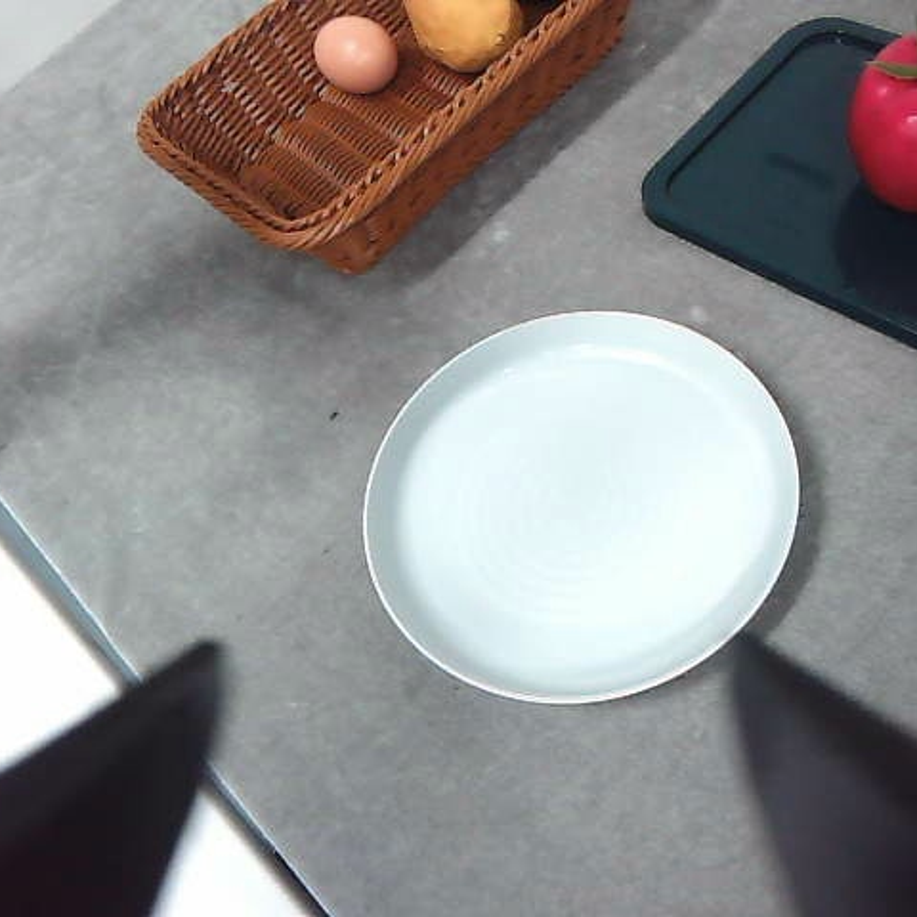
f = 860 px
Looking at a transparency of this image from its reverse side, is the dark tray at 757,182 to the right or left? left
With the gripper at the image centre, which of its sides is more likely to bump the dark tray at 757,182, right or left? right
